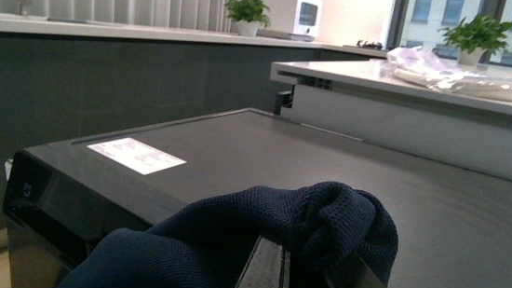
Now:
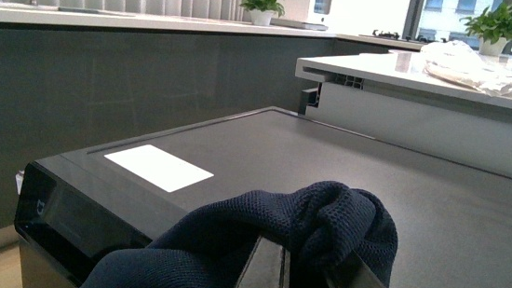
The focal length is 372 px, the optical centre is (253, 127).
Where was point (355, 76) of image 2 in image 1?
[324, 78]
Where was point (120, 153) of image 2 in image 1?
[102, 144]
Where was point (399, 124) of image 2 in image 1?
[365, 122]
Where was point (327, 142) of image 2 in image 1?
[297, 137]
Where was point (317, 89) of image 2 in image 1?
[291, 92]
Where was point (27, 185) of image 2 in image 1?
[15, 170]
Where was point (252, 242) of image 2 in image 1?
on the gripper
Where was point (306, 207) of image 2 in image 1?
on the gripper
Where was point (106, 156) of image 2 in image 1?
[89, 146]
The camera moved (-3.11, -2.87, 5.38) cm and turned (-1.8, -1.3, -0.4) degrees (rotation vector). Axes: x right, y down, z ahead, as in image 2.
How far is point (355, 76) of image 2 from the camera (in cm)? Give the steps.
In image 1: (324, 78)
Lens distortion: small
Corrected for the turn = (324, 78) rotated by (1.8, 1.3, 0.4) degrees = (334, 66)
Shift in x = 334 - 355 = -21 px
Pixels from centre = 334 - 253 = 81 px
Depth = (focal length × move right - pixels from centre × move ahead) / shift = (372 × (-3.11) - 81 × 5.38) / (-21) = (-1156.92 - 435.78) / (-21) = -1592.7 / (-21) = 75.8 cm
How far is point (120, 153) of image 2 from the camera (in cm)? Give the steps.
In image 1: (102, 144)
Lens distortion: small
Corrected for the turn = (102, 144) rotated by (1.8, 1.3, 0.4) degrees = (112, 131)
Shift in y = 131 - 153 = -22 px
Pixels from centre = 131 - 127 = 4 px
Depth = (focal length × move down - pixels from centre × move ahead) / shift = (372 × (-2.87) - 4 × 5.38) / (-22) = (-1067.64 - 21.52) / (-22) = -1089.16 / (-22) = 49.5 cm
